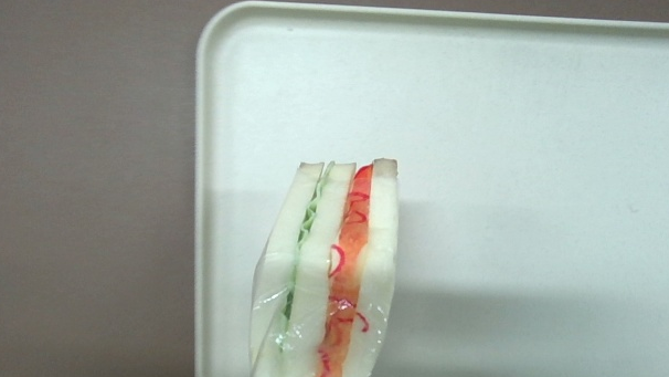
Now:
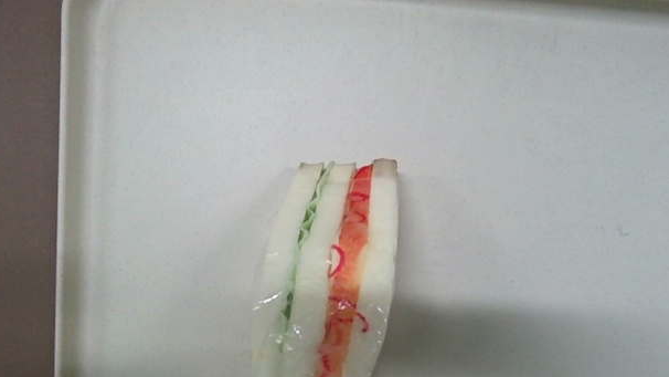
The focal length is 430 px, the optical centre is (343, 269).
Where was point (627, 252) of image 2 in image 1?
[637, 225]
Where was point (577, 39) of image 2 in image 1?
[597, 60]
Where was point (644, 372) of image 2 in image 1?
[651, 317]
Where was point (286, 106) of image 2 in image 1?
[370, 121]
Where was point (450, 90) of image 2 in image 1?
[498, 103]
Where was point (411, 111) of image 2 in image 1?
[468, 121]
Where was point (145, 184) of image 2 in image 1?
[259, 186]
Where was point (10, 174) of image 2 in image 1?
[151, 183]
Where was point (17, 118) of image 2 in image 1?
[156, 139]
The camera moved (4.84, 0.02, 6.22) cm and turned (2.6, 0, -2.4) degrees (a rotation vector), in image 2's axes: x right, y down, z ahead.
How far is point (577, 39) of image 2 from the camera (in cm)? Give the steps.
Match in image 1: (597, 60)
Lens distortion: small
With the camera's turn undone = (597, 60) rotated by (-2.6, 0, 2.4) degrees = (600, 94)
Disparity in y = 94 − 39 = 55 px
Pixels from centre = 94 − 269 = -175 px
Depth = (focal length × move down − pixels from centre × move ahead) / disparity = (430 × 0.02 − (-175) × 6.22) / 55 = (8.6 − (-1088.5)) / 55 = 1097.1 / 55 = 19.9 cm
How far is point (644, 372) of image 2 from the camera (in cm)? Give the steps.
Match in image 1: (651, 317)
Lens distortion: small
With the camera's turn undone = (651, 317) rotated by (-2.6, 0, 2.4) degrees = (650, 350)
Disparity in y = 350 − 372 = -22 px
Pixels from centre = 350 − 269 = 81 px
Depth = (focal length × move down − pixels from centre × move ahead) / disparity = (430 × 0.02 − 81 × 6.22) / (-22) = (8.6 − 503.82) / (-22) = -495.22 / (-22) = 22.5 cm
